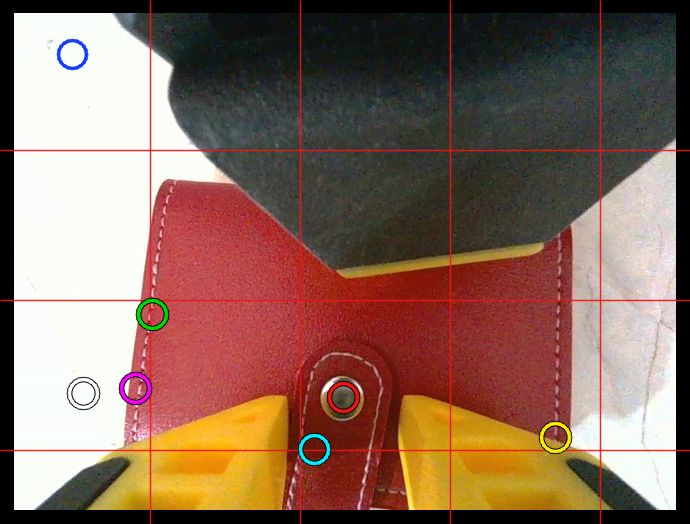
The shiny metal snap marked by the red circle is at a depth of 9.1 centimeters.
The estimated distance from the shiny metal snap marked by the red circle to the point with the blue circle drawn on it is 13.4 centimeters.
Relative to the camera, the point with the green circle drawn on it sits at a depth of 10.2 centimeters.
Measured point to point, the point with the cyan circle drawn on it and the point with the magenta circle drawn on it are 4.7 centimeters apart.
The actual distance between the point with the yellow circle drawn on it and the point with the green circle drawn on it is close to 9.9 centimeters.
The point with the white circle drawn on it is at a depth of 11.9 centimeters.
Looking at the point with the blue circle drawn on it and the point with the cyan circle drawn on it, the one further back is the point with the blue circle drawn on it.
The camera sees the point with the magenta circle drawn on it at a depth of 10.0 centimeters.
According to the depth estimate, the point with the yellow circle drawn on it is 8.9 centimeters from the camera.
